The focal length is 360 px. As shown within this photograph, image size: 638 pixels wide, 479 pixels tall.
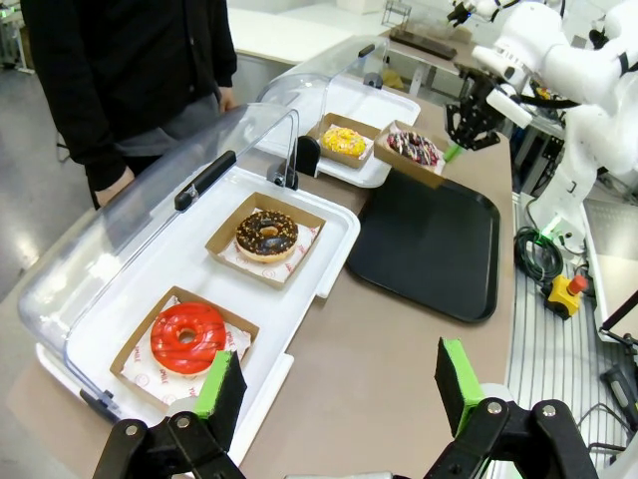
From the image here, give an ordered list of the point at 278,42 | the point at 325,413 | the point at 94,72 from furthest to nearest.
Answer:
the point at 278,42 > the point at 94,72 > the point at 325,413

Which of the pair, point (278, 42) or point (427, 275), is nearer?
point (427, 275)

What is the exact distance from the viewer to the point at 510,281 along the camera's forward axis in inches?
23.19

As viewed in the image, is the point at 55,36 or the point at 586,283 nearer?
the point at 55,36

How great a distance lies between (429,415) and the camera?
41.3 cm

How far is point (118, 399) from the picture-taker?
0.358 meters

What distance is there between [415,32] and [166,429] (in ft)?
6.882

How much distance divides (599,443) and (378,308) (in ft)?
1.896

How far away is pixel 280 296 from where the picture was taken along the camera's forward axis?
49.7 cm

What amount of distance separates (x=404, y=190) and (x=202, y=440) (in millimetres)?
670

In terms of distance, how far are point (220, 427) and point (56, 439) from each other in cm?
38.9

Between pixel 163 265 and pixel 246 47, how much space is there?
932 millimetres

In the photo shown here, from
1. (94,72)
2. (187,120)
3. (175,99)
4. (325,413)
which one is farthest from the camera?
(187,120)

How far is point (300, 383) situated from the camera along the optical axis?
1.387 feet

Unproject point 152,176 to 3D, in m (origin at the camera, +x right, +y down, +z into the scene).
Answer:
(-0.172, -0.071, 0.341)

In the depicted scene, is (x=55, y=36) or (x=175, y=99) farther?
(x=175, y=99)

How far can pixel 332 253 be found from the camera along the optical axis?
56.0 cm

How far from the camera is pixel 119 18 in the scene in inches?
17.26

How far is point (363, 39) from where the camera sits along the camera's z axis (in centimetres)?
84.8

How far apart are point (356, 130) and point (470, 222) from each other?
336mm

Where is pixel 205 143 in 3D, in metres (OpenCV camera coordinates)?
(-0.130, -0.117, 0.392)

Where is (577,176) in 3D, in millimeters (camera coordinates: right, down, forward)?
(694, -184, 783)

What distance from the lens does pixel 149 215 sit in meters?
0.307
